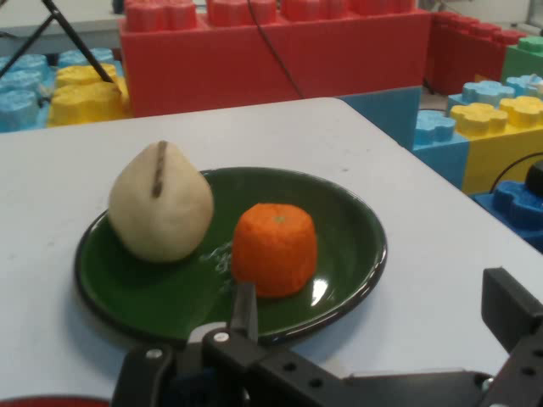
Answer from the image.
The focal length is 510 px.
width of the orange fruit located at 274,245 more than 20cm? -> no
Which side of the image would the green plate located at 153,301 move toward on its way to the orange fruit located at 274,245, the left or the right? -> right
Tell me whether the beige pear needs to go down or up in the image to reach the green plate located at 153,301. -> down
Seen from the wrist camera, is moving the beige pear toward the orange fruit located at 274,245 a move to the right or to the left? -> right
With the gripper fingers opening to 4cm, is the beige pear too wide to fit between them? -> yes
